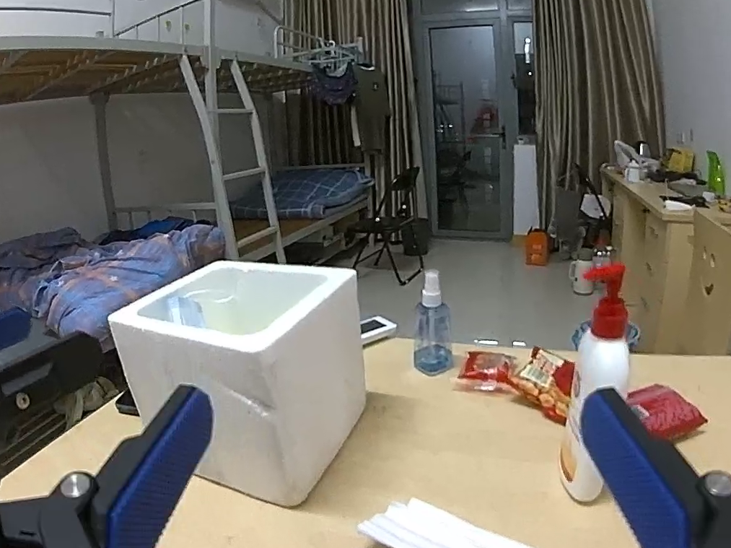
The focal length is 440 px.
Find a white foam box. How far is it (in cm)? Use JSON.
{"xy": [276, 355], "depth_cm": 29.4}
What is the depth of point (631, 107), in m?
3.01
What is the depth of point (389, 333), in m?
0.63
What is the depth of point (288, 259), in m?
3.14
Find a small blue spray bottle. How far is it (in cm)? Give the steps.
Location: (432, 316)
Edges: (433, 269), (433, 375)
Size in the image = 375 - 269 = 106 px
True size ≈ 13.2 cm
Distance = focal length · true size / size in the image = 440 · 13.2 / 106 = 54.8 cm
